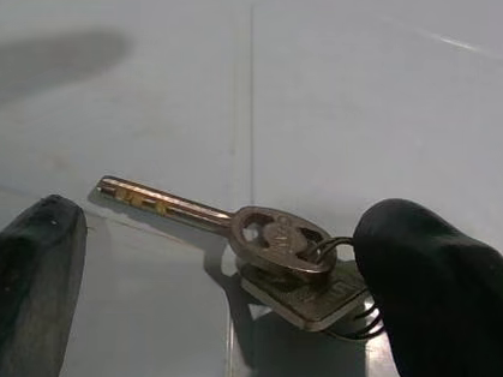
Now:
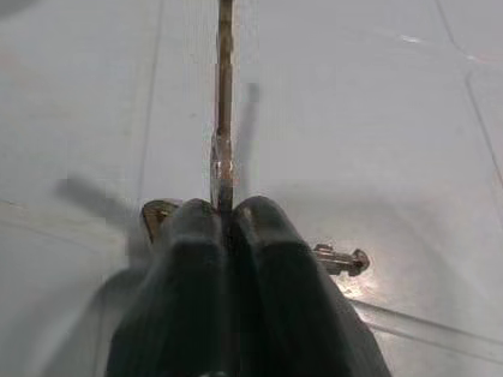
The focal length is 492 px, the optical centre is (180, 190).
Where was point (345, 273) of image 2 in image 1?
hidden
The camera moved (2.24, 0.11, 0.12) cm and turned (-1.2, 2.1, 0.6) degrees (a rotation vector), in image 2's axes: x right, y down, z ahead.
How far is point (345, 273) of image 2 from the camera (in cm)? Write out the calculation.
In image 1: hidden, so can't triangulate
Depth by eye ≈ 12.3 cm
